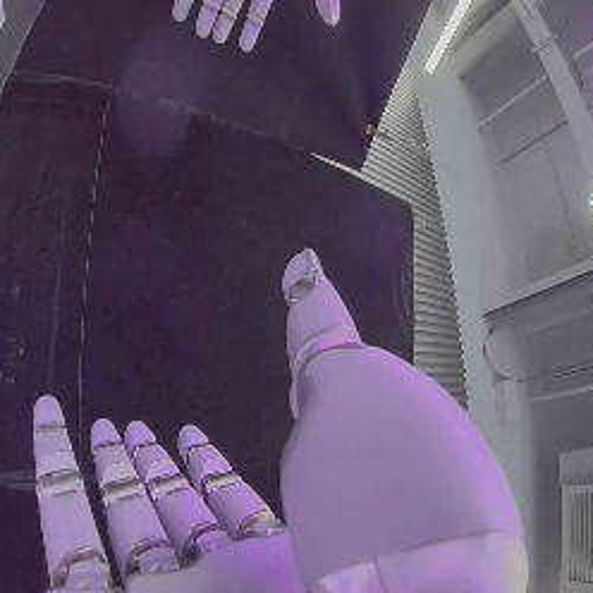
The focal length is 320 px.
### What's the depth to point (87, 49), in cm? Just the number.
60.4

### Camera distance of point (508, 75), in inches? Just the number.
85.0

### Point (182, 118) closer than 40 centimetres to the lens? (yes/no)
no

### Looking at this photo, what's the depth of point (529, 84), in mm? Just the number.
2047

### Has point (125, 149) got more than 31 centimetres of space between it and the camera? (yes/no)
yes

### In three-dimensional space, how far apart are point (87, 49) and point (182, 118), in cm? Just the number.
28.7

